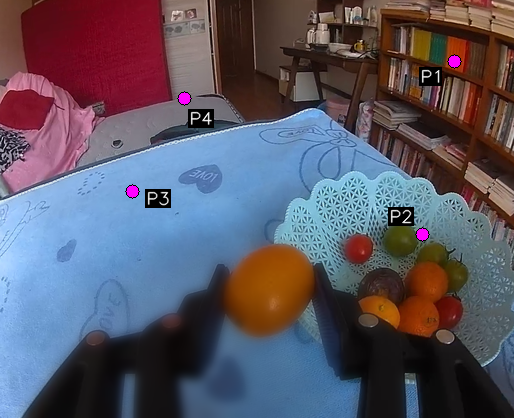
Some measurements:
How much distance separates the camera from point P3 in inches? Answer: 14.3 in.
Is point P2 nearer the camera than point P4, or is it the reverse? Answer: Point P2.
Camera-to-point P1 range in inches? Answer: 36.6 in.
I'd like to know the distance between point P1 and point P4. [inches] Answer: 79.5 in.
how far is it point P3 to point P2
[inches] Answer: 15.2 in.
